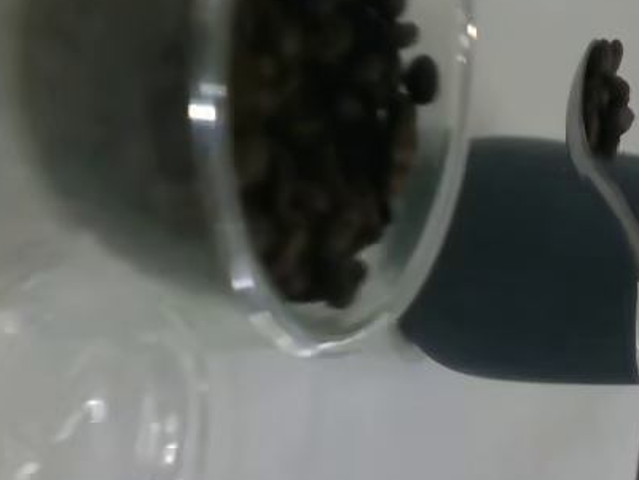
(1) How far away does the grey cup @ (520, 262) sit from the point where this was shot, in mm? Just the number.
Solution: 330
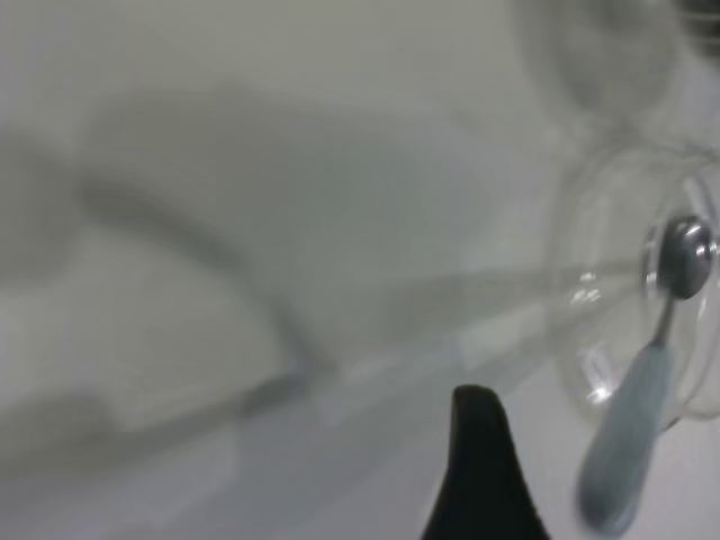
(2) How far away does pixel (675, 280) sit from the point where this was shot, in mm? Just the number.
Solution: 250
